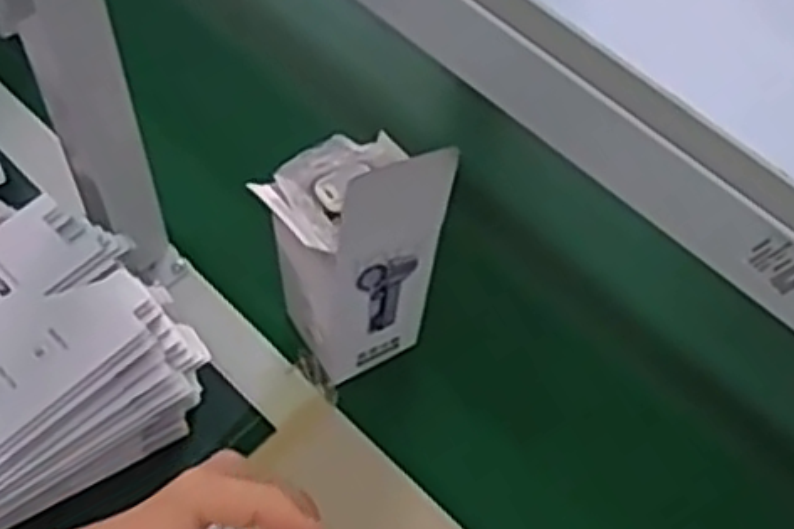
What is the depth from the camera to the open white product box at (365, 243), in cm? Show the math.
Opposite edges: (340, 135), (340, 386)
True span parallel to the image plane: about 16.6 cm
Span in pixels = 386 - 135 = 251 px
Focal length: about 1040 px
Distance = focal length * true span / span in pixels = 1040 * 16.6 / 251 = 68.8 cm
